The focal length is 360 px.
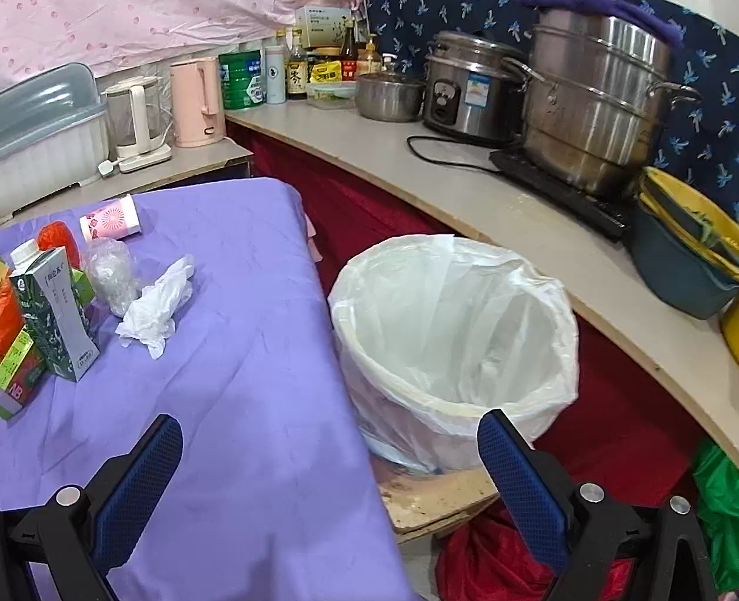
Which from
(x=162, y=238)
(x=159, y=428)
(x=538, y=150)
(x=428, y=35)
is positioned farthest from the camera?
(x=428, y=35)

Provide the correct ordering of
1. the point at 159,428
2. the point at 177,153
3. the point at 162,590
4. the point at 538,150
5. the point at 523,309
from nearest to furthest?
the point at 159,428 < the point at 162,590 < the point at 523,309 < the point at 538,150 < the point at 177,153

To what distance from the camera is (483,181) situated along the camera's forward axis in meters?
0.60

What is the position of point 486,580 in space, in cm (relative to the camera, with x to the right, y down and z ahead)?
(28.0, 60.8, 60.1)

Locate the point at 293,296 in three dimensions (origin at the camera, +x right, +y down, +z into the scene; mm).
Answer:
(-80, -5, 384)

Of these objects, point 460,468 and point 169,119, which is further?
point 169,119

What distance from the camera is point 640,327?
350 millimetres

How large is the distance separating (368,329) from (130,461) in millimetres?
353

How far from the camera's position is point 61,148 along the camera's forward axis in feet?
1.77

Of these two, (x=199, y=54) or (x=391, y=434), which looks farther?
(x=199, y=54)

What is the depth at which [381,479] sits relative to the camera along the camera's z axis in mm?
456

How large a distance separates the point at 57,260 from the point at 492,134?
2.746 ft

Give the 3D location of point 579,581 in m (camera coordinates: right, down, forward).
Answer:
(0.039, 0.048, 0.042)

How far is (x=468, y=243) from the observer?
440 mm

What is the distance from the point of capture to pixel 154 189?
26.22 inches

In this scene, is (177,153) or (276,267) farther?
(177,153)

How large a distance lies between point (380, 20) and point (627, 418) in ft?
4.51

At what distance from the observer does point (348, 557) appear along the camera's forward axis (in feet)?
0.66

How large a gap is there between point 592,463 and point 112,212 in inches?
33.59

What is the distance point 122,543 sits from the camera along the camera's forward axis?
5.5 cm

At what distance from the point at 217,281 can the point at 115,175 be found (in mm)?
591

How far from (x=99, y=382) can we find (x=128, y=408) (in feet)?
0.16

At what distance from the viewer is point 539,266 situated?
411 mm
